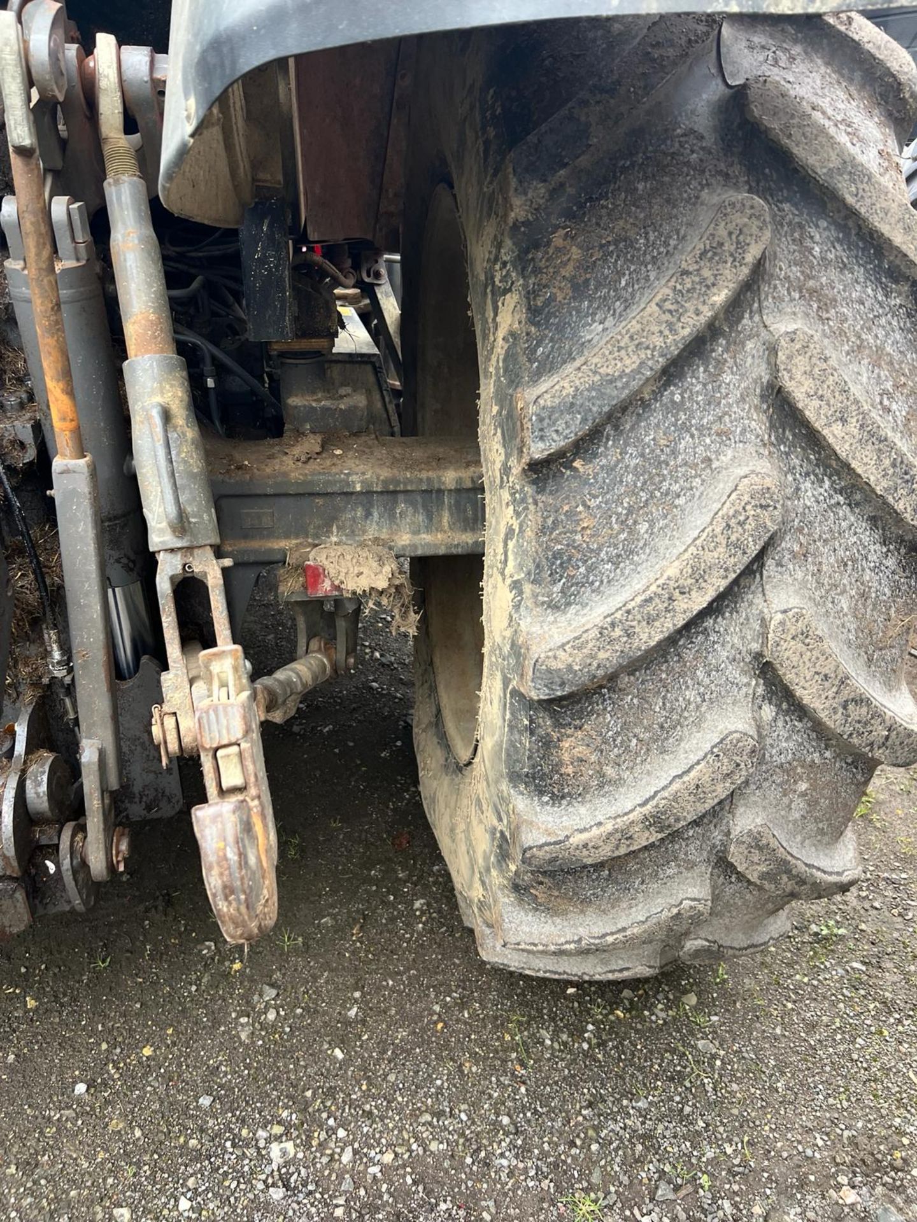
> The wheel rim, length end to end?
[A] 0.96m
[B] 2.10m
[C] 10.10m
[D] 4.61m
A
> How far would I have to move to get from the metal bracket @ (235, 799) to the black rubber hose @ (227, 363) in a straight line?
[A] 1.47m
[B] 0.94m
B
> I'm about to grab the metal bracket @ (235, 799). How wide is it?
[A] 0.11m
[B] 0.08m
B
> From where this photo was taken, how far away is the wheel rim?
[A] 1.10m
[B] 1.93m
[C] 5.95m
[D] 3.39m
B
> Depth reading at the black rubber hose @ (227, 363)?
[A] 1.89m
[B] 1.24m
A
